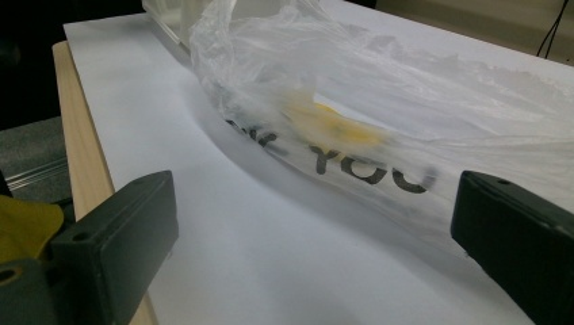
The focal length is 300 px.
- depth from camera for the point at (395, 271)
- around 0.157 metres
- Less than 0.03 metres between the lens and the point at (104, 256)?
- no
